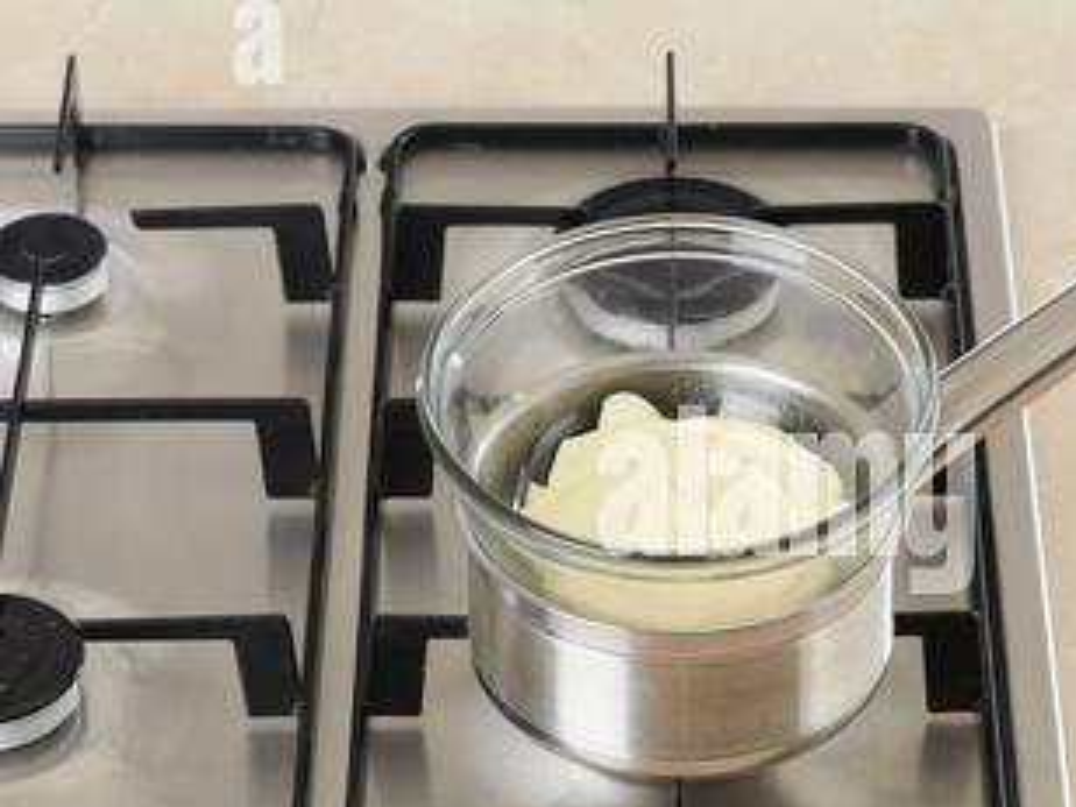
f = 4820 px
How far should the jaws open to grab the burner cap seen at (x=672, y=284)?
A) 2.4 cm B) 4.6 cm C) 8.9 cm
C
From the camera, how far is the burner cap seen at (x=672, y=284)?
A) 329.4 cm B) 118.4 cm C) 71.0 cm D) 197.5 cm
D
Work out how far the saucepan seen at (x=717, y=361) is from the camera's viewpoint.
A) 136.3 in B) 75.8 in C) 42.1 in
B
